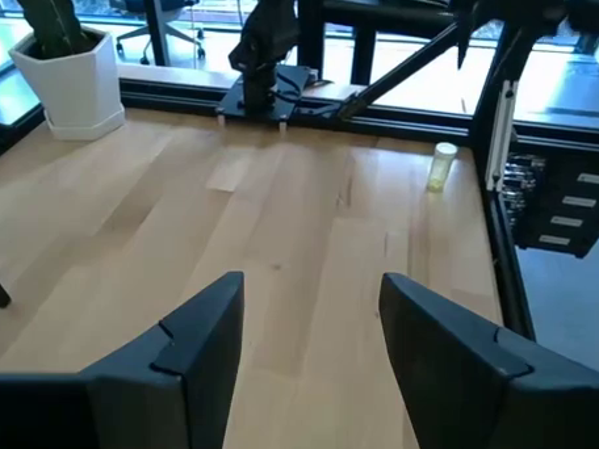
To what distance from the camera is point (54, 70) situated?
1.960 ft

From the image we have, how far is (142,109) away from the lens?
75.6 centimetres

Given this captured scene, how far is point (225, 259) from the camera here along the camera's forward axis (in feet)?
1.626

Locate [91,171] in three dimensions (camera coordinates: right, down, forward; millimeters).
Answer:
(-312, -80, 615)

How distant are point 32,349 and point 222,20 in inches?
124.71

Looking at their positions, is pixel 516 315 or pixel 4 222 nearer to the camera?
pixel 516 315

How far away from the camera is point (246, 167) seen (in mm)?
633

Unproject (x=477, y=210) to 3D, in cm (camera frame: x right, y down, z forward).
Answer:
(23.6, -1.8, 58.1)

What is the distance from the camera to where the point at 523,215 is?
2.403 feet

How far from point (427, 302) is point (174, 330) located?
0.166ft

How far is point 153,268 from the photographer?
0.481m

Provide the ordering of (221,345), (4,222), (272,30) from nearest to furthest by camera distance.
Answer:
1. (221,345)
2. (4,222)
3. (272,30)

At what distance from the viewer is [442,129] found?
701 millimetres

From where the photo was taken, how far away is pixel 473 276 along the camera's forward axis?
49.3cm

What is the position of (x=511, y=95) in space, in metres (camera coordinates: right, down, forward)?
(0.294, -0.180, 0.607)

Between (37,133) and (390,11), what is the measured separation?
900 mm

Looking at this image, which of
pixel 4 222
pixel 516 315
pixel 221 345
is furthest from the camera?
pixel 4 222

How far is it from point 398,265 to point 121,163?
43.2 centimetres

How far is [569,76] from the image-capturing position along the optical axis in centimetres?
285.9

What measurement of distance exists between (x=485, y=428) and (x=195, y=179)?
58.0 centimetres

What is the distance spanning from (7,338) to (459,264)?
493 millimetres

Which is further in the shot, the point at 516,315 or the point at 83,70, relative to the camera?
the point at 83,70
